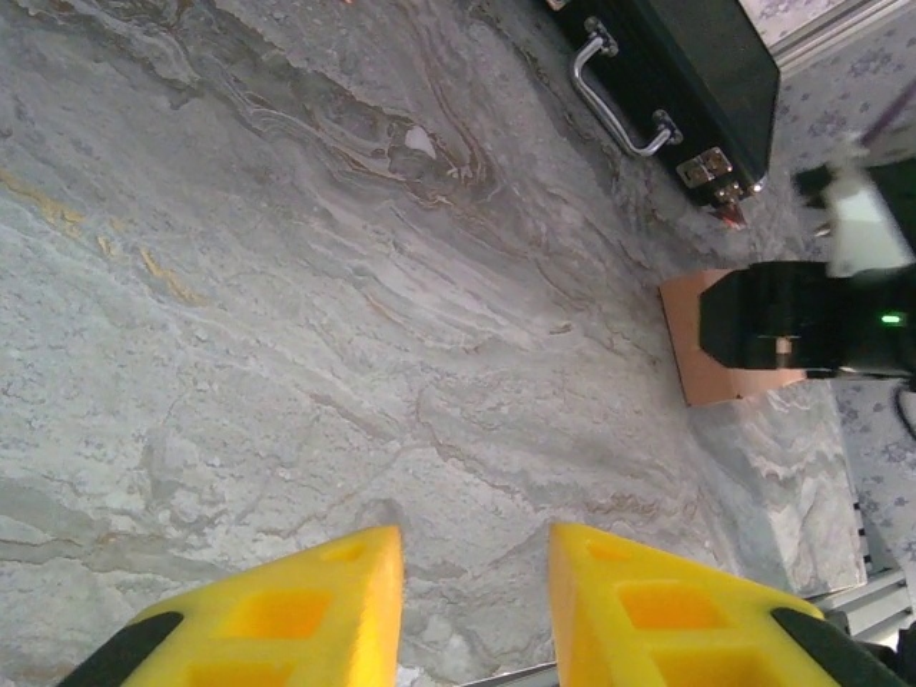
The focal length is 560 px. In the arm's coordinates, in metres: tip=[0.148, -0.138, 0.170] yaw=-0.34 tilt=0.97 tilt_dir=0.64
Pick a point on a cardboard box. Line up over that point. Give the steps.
Cardboard box: at (707, 382)
Spot straight below the gripper: (204, 537)
Offset right in the image ≈ 0.348 m
Offset up in the image ≈ 0.109 m
Image right, in the arm's axes = (cos(yaw), sin(yaw)) = (cos(-0.34), sin(-0.34)) = (0.943, -0.333)
Image up, in the arm's axes = (-sin(yaw), cos(yaw)) = (0.333, 0.943)
Move = offset right × image right + offset up × image up = 0.348 × (0.943, -0.333) + 0.109 × (0.333, 0.943) = (0.364, -0.013) m
Goal = tip + move = (0.148, -0.138) + (0.364, -0.013) = (0.512, -0.151) m
Length of the move = √(0.364² + (-0.013)²) = 0.364 m
Already lined up (within 0.02 m)? 0.364 ≥ 0.02, so no
